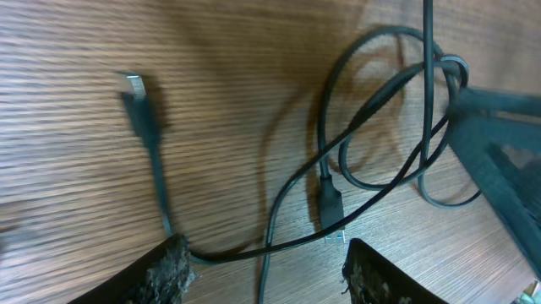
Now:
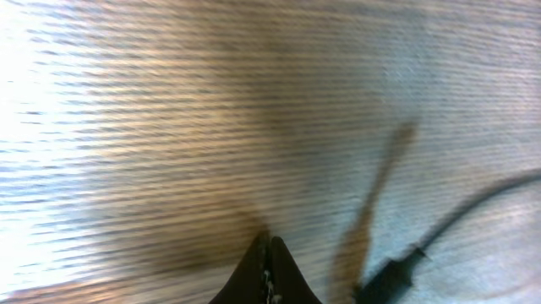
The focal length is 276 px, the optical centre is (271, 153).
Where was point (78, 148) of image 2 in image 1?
[39, 122]
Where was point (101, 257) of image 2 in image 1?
[64, 214]
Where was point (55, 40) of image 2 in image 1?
[15, 34]
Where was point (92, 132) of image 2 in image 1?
[52, 109]
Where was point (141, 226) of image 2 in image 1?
[98, 187]
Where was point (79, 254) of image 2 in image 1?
[44, 212]
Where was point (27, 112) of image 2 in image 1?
out of view
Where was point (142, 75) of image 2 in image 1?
[92, 63]
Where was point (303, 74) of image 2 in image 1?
[223, 63]
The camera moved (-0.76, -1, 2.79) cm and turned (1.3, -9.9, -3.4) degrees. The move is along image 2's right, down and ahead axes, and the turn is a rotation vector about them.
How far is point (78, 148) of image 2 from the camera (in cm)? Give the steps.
Match in image 1: (39, 122)
Lens distortion: small
Corrected for the turn = (39, 122) rotated by (-1.3, 9.9, 3.4) degrees = (113, 121)
Parallax in x = 113 - 78 = 35 px
Pixels from centre = 113 - 271 = -158 px
Depth = (focal length * move right - pixels from centre * move ahead) / parallax = (276 * (-0.76) - (-158) * 2.79) / 35 = (-209.76 - (-440.82)) / 35 = 231.06 / 35 = 6.6 cm
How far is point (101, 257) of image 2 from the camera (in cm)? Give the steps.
Match in image 1: (64, 214)
Lens distortion: small
Corrected for the turn = (64, 214) rotated by (-1.3, 9.9, 3.4) degrees = (127, 204)
Parallax in y = 204 - 257 = -53 px
Pixels from centre = 204 - 153 = 51 px
Depth = (focal length * move down - pixels from centre * move ahead) / parallax = (276 * (-1) - 51 * 2.79) / (-53) = (-276 - 142.29) / (-53) = -418.29 / (-53) = 7.9 cm
